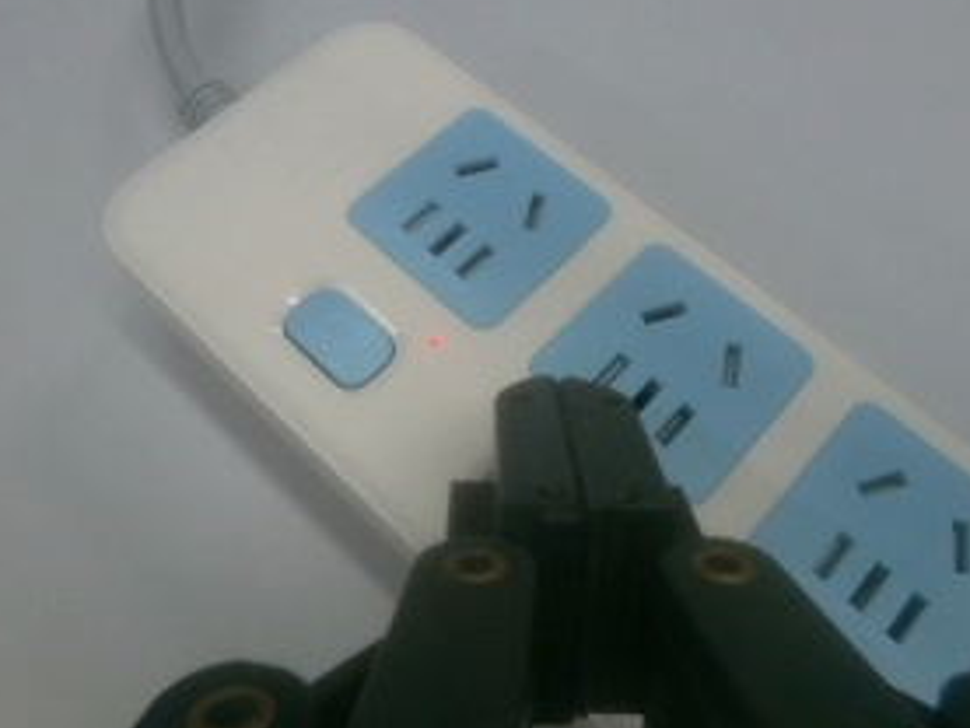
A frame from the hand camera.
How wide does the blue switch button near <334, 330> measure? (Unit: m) 0.011 meters
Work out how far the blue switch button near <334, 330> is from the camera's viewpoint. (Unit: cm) I'd say 12.3 centimeters.
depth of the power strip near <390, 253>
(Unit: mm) The camera is 128 millimeters from the power strip near <390, 253>.
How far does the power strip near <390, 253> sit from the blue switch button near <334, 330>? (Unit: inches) Roughly 0.7 inches in a straight line.
